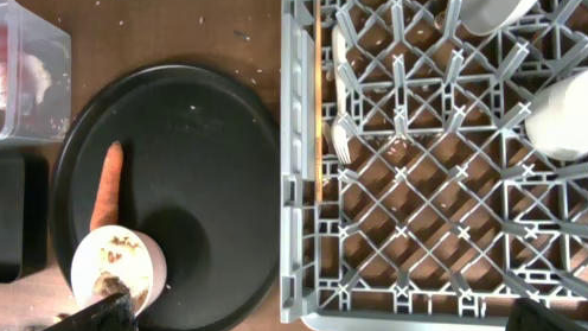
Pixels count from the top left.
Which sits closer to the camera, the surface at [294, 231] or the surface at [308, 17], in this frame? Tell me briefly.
Should be the surface at [294, 231].
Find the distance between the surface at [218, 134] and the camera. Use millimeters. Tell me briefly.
Approximately 502 mm.
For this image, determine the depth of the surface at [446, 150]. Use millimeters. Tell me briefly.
413 mm or so.
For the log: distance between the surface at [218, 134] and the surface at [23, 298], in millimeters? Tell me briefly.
Straight line: 391 mm.
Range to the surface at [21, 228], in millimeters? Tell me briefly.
Close to 541 mm.
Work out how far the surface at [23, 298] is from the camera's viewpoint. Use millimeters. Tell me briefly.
Around 579 mm.
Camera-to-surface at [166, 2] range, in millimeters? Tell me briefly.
Close to 551 mm.
